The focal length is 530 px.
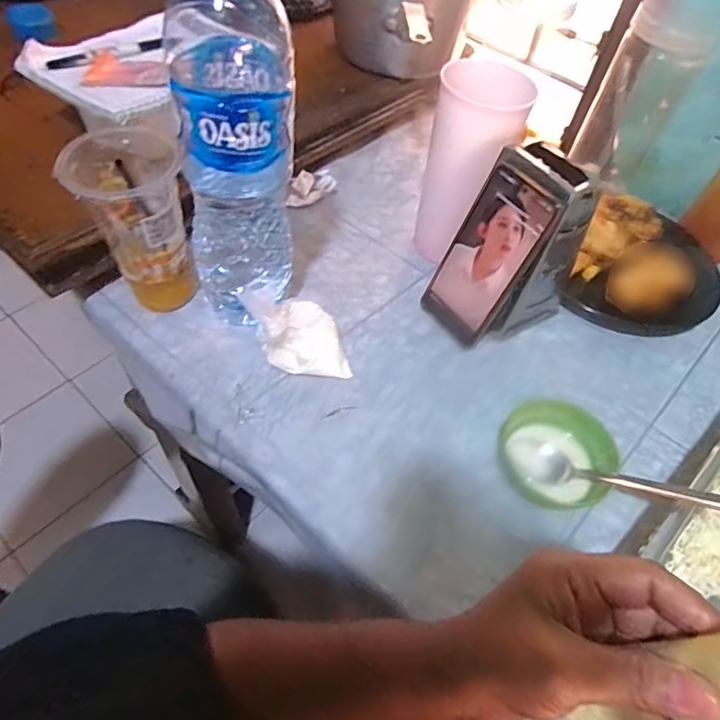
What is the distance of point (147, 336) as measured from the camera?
519 millimetres

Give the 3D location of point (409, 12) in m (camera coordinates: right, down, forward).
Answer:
(0.052, -0.366, 0.557)

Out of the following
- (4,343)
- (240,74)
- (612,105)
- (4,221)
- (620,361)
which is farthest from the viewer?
(4,343)

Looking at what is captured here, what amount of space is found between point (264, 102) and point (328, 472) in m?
0.283

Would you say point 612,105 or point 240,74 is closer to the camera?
point 240,74

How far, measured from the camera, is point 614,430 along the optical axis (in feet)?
1.613

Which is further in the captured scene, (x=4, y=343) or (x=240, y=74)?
(x=4, y=343)

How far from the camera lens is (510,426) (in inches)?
17.70

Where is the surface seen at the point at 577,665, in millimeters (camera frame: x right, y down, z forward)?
(87, 122, 211)

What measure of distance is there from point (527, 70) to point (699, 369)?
48.6cm

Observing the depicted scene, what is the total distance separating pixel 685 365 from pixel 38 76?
69.9 cm

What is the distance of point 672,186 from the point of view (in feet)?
2.257

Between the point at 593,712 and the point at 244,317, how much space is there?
0.428 meters

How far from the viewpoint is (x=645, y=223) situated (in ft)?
2.060

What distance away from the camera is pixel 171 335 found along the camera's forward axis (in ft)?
1.695

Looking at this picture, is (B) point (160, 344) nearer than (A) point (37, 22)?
Yes

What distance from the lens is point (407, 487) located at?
44.4 centimetres

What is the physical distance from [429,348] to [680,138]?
43.7cm

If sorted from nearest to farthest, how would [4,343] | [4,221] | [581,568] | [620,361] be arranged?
[581,568] < [4,221] < [620,361] < [4,343]

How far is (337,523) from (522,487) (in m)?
0.157

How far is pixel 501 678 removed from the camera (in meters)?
0.225

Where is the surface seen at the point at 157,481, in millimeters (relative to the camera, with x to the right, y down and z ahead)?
(-487, 292, 1270)

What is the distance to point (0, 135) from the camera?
2.036ft
